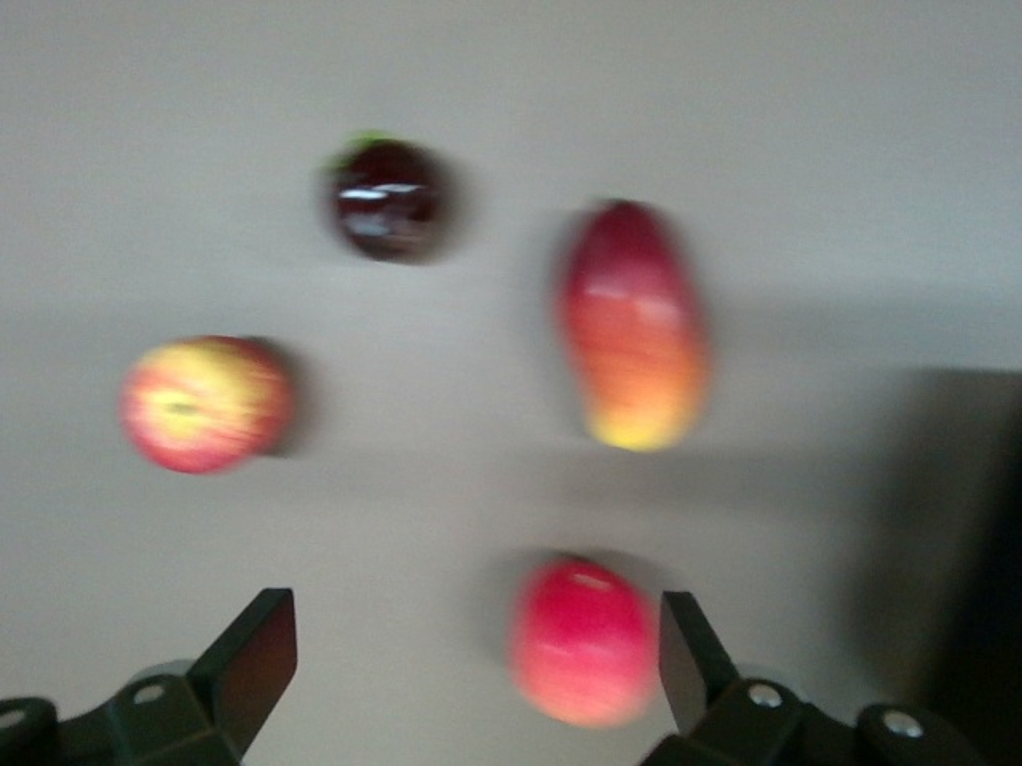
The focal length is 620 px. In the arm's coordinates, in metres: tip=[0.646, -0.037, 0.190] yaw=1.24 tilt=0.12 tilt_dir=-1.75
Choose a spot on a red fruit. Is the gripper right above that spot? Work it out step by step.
Red fruit: at (629, 311)
Going straight down, the gripper lands at: (538, 462)
Offset right in the picture ~ 0.048 m
Offset up in the picture ~ 0.083 m
Picture right, in the arm's axes = (cos(yaw), sin(yaw)) = (cos(1.24), sin(1.24)) = (0.325, 0.946)
Picture up, in the arm's axes = (-sin(yaw), cos(yaw)) = (-0.946, 0.325)
Move = offset right * picture right + offset up * picture up = 0.048 * (0.325, 0.946) + 0.083 * (-0.946, 0.325) = (-0.063, 0.072) m
Target = tip + move = (0.646, -0.037) + (-0.063, 0.072) = (0.583, 0.035) m
Distance to move = sqrt((-0.063)**2 + 0.072**2) = 0.096 m
Lined up (within 0.02 m)? 0.096 >= 0.02, so no
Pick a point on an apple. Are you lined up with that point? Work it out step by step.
Apple: at (208, 399)
Going straight down, the gripper lands at: (538, 462)
Offset right in the picture ~ -0.157 m
Offset up in the picture ~ 0.045 m
Picture right, in the arm's axes = (cos(yaw), sin(yaw)) = (cos(1.24), sin(1.24)) = (0.325, 0.946)
Picture up, in the arm's axes = (-sin(yaw), cos(yaw)) = (-0.946, 0.325)
Move = offset right * picture right + offset up * picture up = -0.157 * (0.325, 0.946) + 0.045 * (-0.946, 0.325) = (-0.094, -0.134) m
Target = tip + move = (0.646, -0.037) + (-0.094, -0.134) = (0.552, -0.171) m
Distance to move = sqrt((-0.094)**2 + (-0.134)**2) = 0.164 m
Lined up (within 0.02 m)? 0.164 >= 0.02, so no
